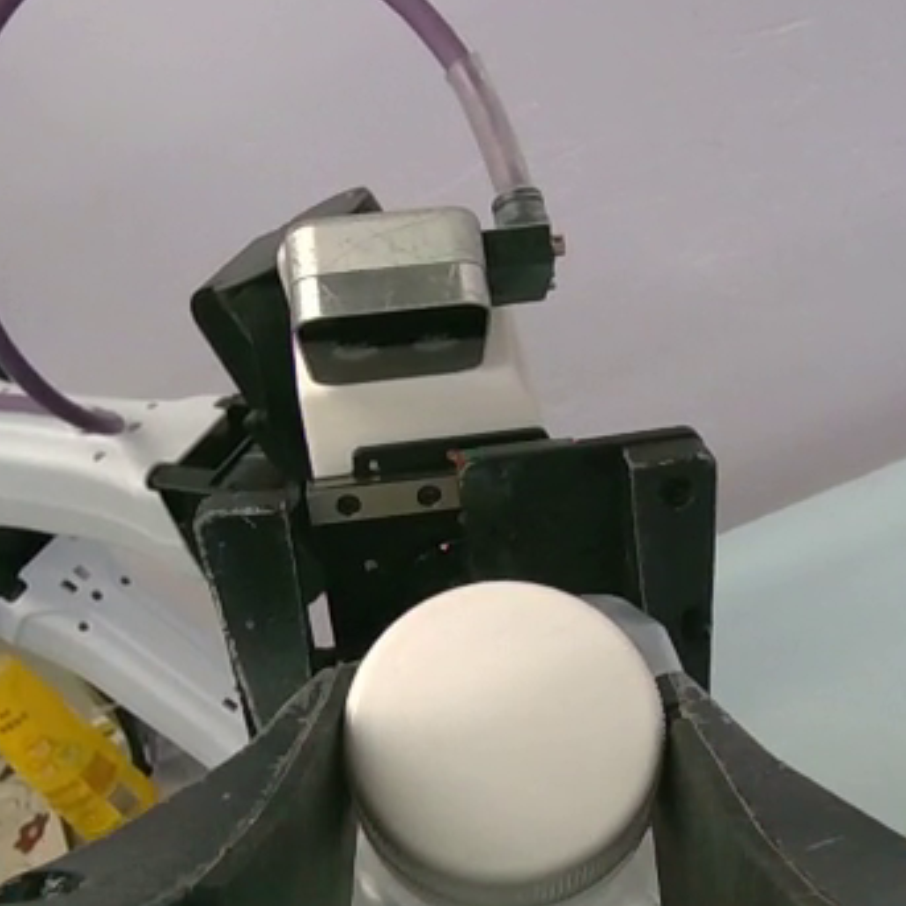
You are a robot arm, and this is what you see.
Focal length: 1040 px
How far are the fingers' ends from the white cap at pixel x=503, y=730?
24 mm.

